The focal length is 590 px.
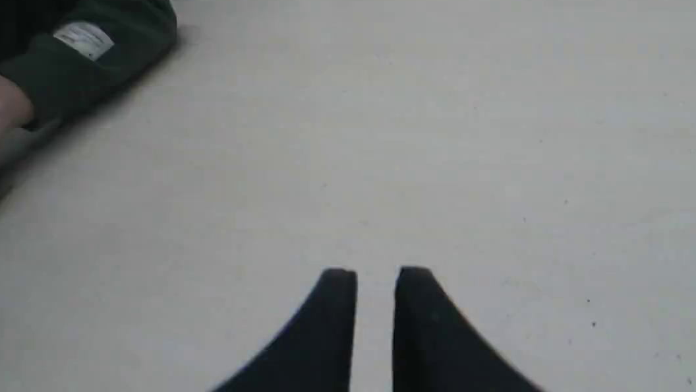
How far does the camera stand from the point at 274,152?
52.8 centimetres

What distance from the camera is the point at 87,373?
39.1cm

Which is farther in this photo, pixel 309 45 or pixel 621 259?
pixel 309 45

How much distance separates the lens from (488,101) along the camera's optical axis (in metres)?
0.498

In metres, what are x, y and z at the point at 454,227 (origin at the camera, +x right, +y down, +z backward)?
(0.072, 0.021, -0.400)

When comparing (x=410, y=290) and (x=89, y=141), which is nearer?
(x=410, y=290)

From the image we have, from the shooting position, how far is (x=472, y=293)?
356 millimetres

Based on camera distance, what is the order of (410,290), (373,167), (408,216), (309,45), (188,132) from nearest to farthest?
(410,290) < (408,216) < (373,167) < (188,132) < (309,45)

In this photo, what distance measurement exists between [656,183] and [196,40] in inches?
23.14

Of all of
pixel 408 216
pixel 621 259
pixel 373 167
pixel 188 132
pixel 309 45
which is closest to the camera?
pixel 621 259

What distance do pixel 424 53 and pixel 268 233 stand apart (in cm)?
26.0

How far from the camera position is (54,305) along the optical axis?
451mm

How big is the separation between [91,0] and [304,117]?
11.73 inches

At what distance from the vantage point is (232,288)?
1.359ft

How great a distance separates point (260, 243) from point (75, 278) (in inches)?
5.98

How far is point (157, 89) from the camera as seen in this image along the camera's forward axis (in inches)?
27.12

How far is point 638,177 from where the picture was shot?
1.277 ft

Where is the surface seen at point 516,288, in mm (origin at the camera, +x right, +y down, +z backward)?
(100, 55, -349)

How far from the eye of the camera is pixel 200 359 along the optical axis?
0.375 m

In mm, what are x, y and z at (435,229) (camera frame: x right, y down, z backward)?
(60, 23, -404)

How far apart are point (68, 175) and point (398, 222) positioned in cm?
35.8

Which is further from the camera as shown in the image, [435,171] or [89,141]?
[89,141]

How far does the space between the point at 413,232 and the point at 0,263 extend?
355mm
